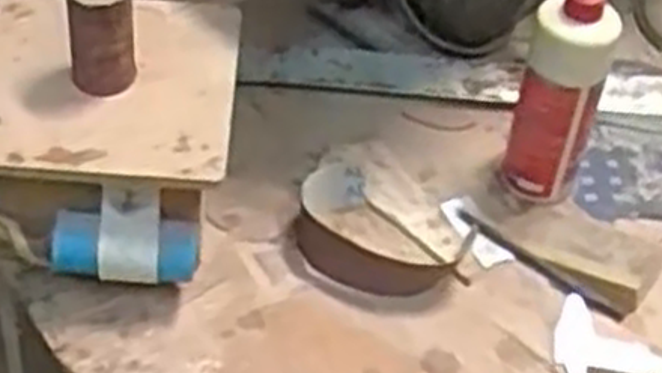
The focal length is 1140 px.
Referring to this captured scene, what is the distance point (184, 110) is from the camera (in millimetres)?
849

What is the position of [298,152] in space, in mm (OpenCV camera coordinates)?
(-29, -31, 1025)

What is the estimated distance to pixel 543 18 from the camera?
2.942 ft

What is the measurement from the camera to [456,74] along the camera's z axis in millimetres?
1108

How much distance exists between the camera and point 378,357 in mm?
884

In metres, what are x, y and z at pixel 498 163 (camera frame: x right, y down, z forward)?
(0.154, -0.022, 1.048)

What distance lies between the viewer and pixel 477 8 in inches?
43.04

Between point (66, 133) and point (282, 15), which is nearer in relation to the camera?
point (66, 133)

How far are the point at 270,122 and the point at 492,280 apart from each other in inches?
10.09

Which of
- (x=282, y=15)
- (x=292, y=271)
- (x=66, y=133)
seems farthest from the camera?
(x=282, y=15)

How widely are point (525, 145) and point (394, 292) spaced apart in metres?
0.172

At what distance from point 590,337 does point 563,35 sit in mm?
239

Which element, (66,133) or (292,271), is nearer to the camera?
(66,133)

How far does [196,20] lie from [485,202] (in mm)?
306

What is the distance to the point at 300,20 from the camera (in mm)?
1174

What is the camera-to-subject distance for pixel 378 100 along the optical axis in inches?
42.82

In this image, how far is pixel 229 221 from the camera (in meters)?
0.958

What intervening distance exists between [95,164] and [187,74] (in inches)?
4.30

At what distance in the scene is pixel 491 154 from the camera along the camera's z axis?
105.3 centimetres

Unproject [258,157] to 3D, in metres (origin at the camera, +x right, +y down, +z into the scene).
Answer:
(-0.065, -0.026, 1.010)

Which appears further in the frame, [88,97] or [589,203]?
[589,203]

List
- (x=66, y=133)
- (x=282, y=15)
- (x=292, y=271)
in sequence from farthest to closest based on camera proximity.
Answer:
(x=282, y=15), (x=292, y=271), (x=66, y=133)

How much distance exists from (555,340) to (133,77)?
39.1 cm
